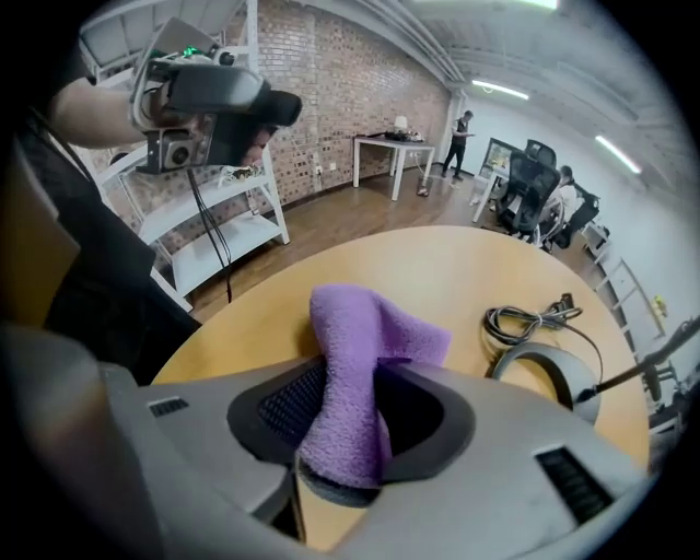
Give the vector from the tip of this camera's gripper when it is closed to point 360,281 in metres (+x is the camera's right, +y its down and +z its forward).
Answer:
(0.016, -0.047, 0.073)

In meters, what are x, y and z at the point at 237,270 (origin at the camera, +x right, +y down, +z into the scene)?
(-0.917, -0.041, 1.164)

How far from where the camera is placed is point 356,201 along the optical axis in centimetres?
199.7

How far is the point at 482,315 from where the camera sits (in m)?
0.156

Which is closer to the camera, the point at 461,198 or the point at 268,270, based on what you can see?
the point at 268,270

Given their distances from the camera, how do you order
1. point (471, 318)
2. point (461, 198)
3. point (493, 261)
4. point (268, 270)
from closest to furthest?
point (471, 318) < point (493, 261) < point (268, 270) < point (461, 198)

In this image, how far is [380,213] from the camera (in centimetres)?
181.8

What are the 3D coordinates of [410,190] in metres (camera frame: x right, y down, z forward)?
(0.927, -1.358, 2.383)

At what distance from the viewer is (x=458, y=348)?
0.133m

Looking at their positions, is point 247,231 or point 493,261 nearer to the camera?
point 493,261

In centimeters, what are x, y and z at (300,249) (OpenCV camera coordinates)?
(-44.6, -22.1, 136.0)

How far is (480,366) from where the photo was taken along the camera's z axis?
0.393 ft

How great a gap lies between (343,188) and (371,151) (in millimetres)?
806

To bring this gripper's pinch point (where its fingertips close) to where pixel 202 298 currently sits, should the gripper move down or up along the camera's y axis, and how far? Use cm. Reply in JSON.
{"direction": "down", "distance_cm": 10.8}

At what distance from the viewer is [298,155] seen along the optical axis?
1.503 meters

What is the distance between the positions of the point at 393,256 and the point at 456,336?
0.120 meters

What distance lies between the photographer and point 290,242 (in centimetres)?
141.8

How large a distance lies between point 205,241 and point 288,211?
944 mm

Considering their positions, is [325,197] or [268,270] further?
[325,197]

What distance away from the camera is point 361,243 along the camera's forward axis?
22.2 centimetres

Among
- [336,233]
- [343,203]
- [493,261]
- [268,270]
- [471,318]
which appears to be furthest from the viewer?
[343,203]

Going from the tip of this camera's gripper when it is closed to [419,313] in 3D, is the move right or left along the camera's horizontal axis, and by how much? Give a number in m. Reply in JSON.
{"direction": "right", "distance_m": 0.074}

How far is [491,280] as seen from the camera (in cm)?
19.4

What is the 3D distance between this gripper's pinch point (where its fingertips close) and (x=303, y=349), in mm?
42

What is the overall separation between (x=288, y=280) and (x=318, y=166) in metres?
2.100

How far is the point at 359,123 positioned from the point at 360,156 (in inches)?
19.52

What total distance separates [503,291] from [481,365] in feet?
0.413
